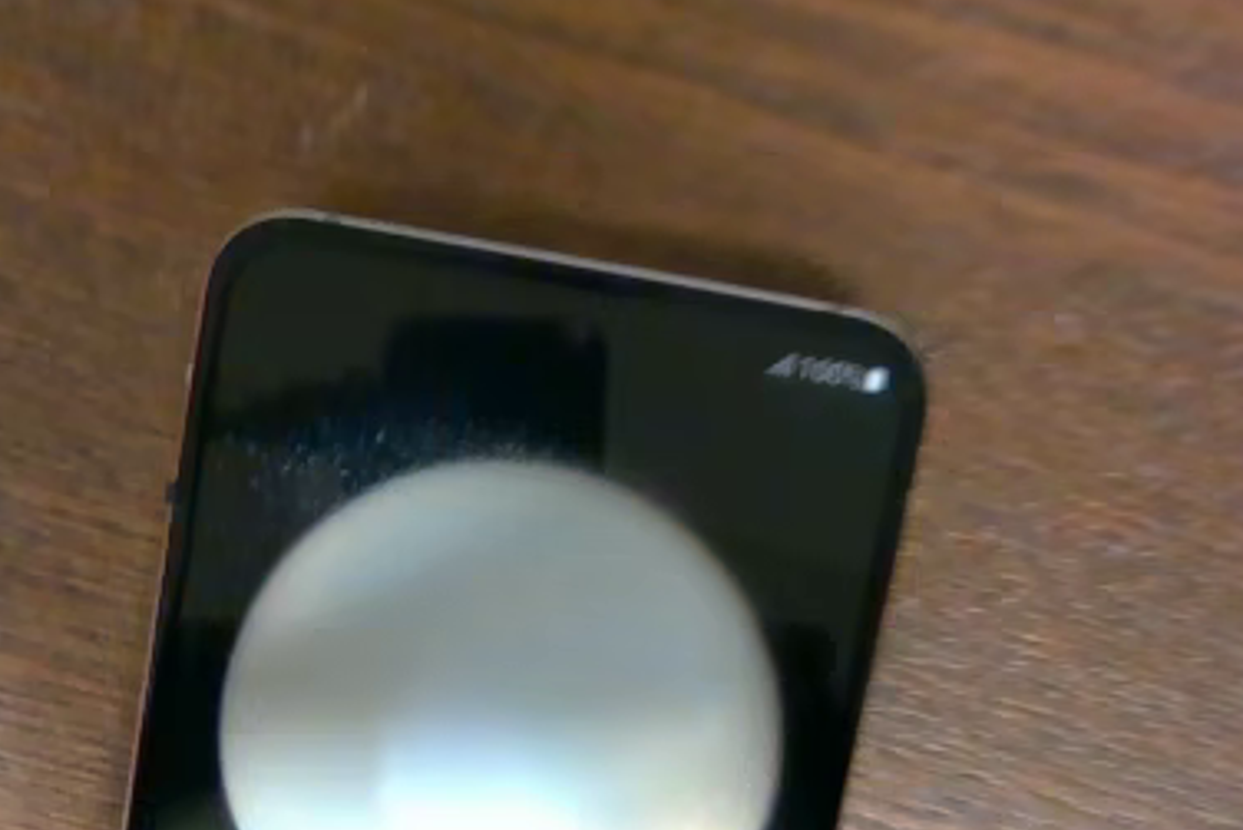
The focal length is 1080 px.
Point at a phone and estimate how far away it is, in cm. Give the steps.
Location: (418, 352)
Edges: (154, 663), (845, 778)
Apparent size = √((845 − 154)² + (778 − 663)²) = 701 px
True size ≈ 7.3 cm
Distance from the camera = focal length × true size ÷ apparent size = 1080 × 7.3 ÷ 701 = 11.2 cm
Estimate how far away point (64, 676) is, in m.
0.116
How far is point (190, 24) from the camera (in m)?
0.111
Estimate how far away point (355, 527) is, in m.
0.108
